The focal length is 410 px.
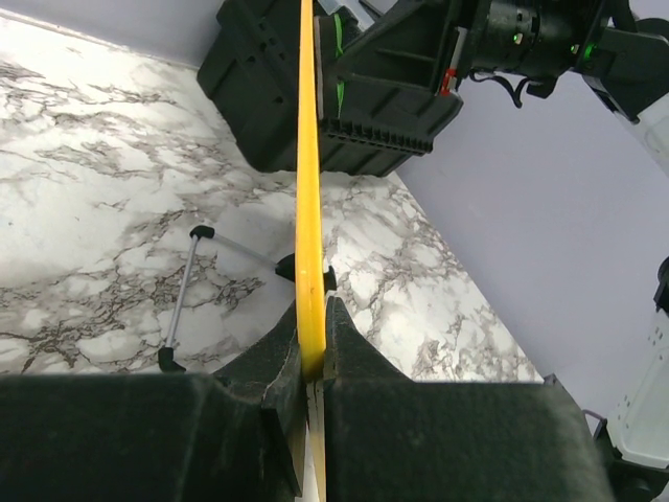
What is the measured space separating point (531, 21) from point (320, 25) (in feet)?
0.556

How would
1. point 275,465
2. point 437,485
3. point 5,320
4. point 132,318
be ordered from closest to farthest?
point 437,485 < point 275,465 < point 5,320 < point 132,318

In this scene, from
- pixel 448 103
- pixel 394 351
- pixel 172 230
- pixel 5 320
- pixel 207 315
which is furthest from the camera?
pixel 448 103

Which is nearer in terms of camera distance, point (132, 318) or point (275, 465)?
point (275, 465)

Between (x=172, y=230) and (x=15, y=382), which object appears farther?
(x=172, y=230)

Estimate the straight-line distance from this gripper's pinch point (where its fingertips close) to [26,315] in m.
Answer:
0.215

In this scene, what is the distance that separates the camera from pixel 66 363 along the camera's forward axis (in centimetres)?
25.3

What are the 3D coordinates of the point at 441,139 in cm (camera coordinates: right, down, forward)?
(22.2, -24.8, 86.9)

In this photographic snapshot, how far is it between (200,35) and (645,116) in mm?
511

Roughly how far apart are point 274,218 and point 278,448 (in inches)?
17.50

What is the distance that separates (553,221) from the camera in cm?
78.8

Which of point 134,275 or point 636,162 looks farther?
point 636,162

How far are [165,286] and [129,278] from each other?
2.9cm

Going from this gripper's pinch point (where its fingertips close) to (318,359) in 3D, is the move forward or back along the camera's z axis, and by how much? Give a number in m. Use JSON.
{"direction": "back", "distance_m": 0.059}

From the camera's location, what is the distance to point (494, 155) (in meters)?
0.820

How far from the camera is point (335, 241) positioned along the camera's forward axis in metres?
0.566

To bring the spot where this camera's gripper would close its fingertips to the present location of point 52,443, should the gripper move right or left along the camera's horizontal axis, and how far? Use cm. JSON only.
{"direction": "left", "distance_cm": 1.6}

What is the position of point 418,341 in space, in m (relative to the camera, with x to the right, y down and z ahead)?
(0.112, 0.118, 0.565)

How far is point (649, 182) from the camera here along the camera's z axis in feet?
2.298

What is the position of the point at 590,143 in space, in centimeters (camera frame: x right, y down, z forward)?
(45.8, -20.3, 73.5)

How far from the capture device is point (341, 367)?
0.085 m

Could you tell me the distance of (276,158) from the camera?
51.7cm

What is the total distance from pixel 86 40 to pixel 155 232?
25.8 cm

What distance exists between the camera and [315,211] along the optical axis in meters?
0.113

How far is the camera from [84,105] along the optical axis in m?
0.386

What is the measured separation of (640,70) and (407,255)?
432mm

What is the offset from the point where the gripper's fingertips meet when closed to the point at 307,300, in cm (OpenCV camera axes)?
(-0.1, -0.8, -4.8)
